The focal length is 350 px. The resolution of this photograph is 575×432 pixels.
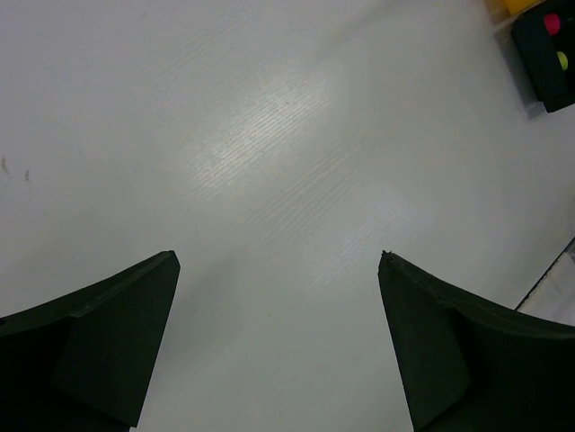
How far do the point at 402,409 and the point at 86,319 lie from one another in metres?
0.417

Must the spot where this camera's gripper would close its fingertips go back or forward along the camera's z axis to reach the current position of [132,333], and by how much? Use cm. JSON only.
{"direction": "back", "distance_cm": 4.1}

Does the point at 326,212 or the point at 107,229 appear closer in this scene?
the point at 107,229

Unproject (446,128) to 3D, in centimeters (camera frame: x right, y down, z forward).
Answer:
(18.3, -10.4, 41.2)

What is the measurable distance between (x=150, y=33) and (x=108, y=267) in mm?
204

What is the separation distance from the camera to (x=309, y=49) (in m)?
0.352

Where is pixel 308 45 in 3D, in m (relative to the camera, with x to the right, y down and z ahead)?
(0.018, -0.171, 0.352)

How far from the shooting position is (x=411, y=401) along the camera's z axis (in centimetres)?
11.1

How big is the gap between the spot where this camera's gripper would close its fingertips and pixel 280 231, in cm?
20.0

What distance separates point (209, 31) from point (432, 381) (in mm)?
330

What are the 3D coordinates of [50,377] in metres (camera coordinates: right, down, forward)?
(-0.050, 0.033, 0.072)

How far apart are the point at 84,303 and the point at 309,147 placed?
291 mm

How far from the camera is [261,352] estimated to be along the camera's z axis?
0.347 m

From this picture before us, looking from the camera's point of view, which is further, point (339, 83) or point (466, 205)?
point (466, 205)

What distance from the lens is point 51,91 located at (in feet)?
0.917

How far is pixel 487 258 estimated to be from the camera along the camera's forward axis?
44.0cm

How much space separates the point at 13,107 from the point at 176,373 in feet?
0.847

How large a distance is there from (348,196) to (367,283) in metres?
0.097

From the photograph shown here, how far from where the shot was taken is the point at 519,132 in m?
0.452

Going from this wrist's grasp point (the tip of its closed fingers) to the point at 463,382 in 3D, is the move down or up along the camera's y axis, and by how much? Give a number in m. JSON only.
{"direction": "down", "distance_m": 0.018}

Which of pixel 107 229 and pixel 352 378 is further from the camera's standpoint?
pixel 352 378

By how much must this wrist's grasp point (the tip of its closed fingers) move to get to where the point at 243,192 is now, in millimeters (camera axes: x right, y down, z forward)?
(-38, -41, 186)

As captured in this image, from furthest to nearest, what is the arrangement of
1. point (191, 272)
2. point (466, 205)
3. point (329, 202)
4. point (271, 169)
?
1. point (466, 205)
2. point (329, 202)
3. point (271, 169)
4. point (191, 272)

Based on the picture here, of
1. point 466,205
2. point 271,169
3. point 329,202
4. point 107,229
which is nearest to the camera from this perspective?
point 107,229

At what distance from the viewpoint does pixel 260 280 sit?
34.4 cm

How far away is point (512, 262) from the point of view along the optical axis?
0.455 metres

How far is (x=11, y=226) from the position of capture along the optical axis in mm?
274
